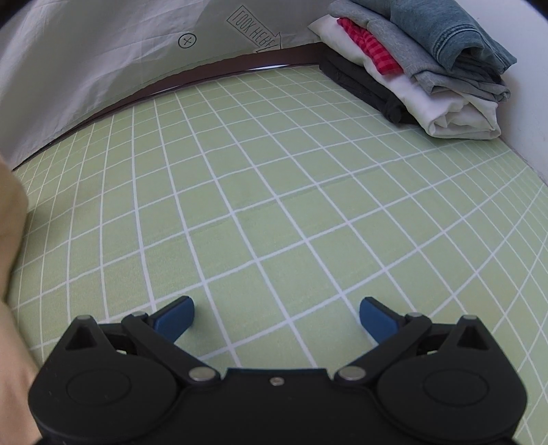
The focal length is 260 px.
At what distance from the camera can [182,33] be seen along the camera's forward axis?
289 mm

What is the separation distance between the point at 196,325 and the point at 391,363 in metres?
0.117

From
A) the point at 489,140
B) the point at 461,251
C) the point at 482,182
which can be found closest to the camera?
the point at 461,251

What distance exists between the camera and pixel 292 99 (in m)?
0.335

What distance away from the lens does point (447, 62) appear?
185 mm

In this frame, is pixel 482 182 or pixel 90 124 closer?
pixel 482 182

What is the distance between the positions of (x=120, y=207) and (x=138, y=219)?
0.104ft

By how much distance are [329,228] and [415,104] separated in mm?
200

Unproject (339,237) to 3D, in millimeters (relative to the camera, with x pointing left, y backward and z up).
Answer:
(-47, -181, -11)

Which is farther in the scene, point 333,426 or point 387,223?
point 387,223

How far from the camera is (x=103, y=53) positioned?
0.267m

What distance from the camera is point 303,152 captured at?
0.247 m

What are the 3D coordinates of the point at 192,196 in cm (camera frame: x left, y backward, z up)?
(6.9, -21.0, 2.3)

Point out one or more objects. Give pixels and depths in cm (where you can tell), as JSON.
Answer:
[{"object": "peach garment", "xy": [10, 246]}, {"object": "bare mat", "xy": [274, 205], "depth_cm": 20.1}]

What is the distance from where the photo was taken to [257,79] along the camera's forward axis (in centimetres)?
39.6

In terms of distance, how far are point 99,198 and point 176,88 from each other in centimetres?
27.4

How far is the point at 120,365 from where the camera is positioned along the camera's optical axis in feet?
0.164

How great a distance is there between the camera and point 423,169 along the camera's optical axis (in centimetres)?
23.8
